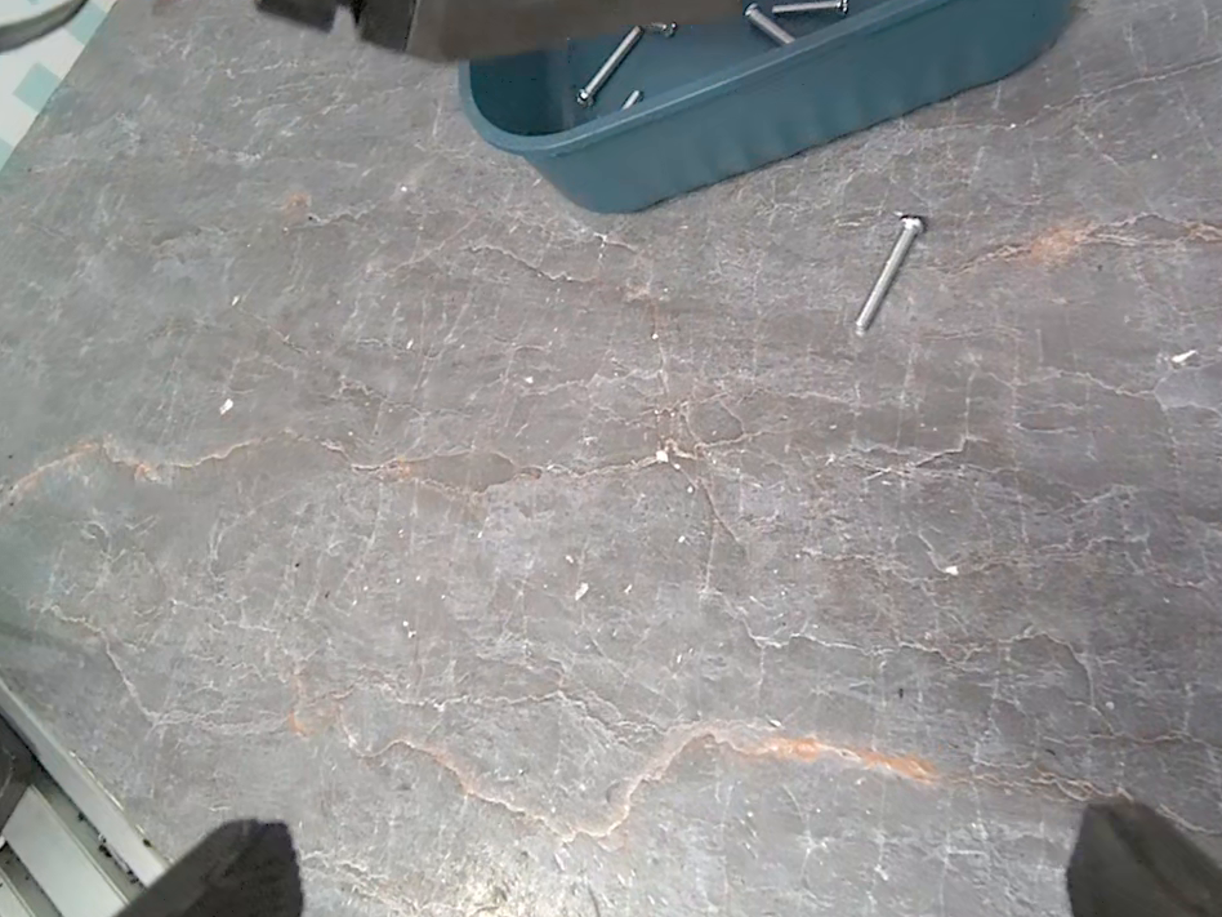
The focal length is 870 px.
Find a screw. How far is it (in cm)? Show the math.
Location: (911, 226)
Opposite edges: (863, 333), (916, 216)
Apparent span = sqrt((916 - 863)^2 + (333 - 216)^2) = 128 px
True span: about 4.5 cm
Distance = focal length * true span / apparent span = 870 * 4.5 / 128 = 30.6 cm
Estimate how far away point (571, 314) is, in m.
0.36
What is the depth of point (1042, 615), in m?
0.26
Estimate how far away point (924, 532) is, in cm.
27.9
